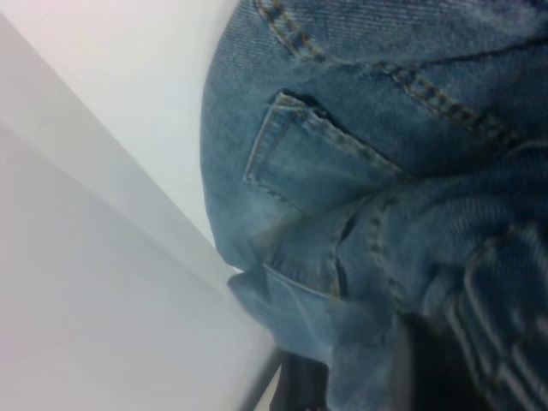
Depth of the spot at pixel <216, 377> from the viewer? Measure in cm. 85.7 cm
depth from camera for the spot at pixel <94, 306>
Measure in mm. 548 mm
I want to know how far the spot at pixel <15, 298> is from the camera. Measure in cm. 45.8 cm
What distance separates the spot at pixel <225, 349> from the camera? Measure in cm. 84.9 cm
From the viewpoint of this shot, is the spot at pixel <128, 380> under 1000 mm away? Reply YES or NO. YES
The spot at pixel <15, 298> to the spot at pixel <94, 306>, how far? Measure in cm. 10.0 cm
